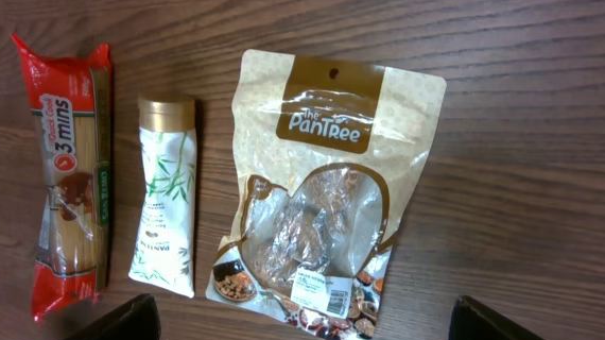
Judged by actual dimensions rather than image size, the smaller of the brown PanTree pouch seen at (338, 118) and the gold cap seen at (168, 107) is the gold cap.
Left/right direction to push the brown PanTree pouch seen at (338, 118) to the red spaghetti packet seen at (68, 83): left.
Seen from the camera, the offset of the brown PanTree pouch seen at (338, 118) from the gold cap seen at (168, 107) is 139 mm right, 16 mm down and 33 mm back.
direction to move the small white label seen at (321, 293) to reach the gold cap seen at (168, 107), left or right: left
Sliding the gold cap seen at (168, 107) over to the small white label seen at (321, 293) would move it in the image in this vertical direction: down.
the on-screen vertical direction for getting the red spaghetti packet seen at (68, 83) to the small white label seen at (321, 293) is down
